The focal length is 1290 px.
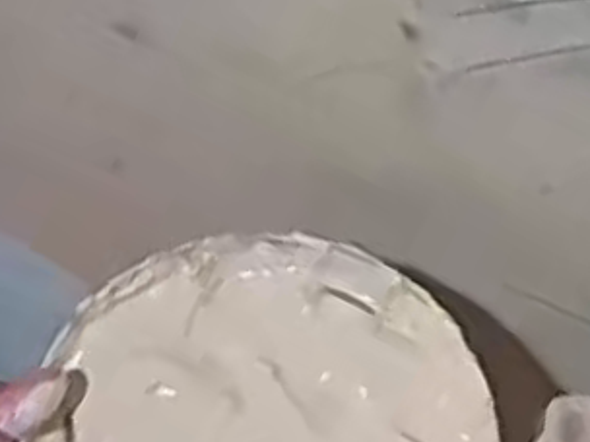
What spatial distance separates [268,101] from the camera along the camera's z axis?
0.433m

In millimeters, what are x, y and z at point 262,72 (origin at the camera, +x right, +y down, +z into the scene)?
(-10, -48, 422)

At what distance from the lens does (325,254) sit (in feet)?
1.411

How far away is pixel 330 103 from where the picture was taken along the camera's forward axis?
0.425 meters

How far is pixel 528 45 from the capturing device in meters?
0.366

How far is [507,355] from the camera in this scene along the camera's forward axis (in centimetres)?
49.9

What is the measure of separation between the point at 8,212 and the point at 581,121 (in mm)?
285

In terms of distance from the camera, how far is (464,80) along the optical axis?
0.392 meters

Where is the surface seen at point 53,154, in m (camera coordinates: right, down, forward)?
(-0.094, -0.026, 0.518)

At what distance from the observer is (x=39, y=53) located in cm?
46.6

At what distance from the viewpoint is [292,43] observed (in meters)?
0.405

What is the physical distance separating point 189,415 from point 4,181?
18.0cm

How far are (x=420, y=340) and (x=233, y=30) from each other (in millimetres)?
115

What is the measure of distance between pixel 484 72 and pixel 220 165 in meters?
0.127

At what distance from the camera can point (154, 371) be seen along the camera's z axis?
0.424 meters

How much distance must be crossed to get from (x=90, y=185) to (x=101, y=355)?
0.363 feet

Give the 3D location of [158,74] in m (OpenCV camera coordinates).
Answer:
(-0.046, -0.050, 0.451)
